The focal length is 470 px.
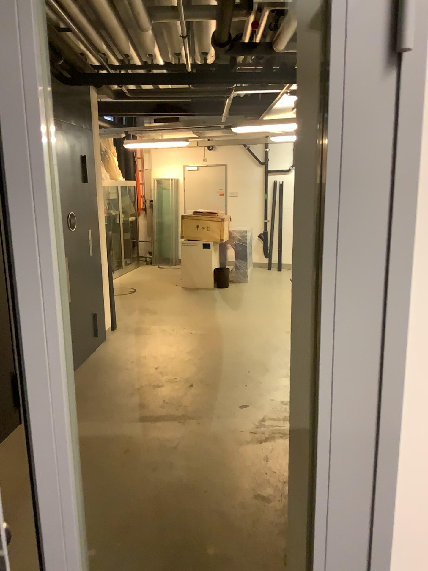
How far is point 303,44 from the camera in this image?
140 centimetres

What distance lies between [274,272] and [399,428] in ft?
7.46

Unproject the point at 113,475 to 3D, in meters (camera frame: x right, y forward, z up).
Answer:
(-0.66, 3.17, -1.31)

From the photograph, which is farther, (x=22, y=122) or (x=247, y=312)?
(x=247, y=312)

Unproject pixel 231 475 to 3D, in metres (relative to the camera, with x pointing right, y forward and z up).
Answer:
(0.12, 3.10, -1.28)

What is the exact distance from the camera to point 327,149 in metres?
0.66

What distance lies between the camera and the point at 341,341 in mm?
721

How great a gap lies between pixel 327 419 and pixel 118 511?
8.13ft

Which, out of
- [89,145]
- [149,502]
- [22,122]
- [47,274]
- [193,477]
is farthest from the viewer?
[193,477]

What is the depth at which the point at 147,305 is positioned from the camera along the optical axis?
177 centimetres

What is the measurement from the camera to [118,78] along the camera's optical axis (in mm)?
2697

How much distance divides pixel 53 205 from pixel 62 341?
0.21m

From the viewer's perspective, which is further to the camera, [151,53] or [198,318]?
[151,53]

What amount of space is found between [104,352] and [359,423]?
2281mm

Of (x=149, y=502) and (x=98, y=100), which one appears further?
(x=149, y=502)

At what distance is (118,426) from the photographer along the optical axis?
358 centimetres

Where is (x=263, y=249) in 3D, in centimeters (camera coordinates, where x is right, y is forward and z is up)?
(31, 298, 18)

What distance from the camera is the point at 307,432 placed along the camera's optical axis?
1.52 metres

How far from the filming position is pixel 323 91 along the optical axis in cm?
65

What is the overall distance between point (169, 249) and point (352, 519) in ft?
3.13

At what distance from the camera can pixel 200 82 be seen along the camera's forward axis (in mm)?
2678

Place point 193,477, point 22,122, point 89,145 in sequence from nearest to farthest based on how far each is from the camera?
point 22,122, point 89,145, point 193,477

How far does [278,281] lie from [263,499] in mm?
1332
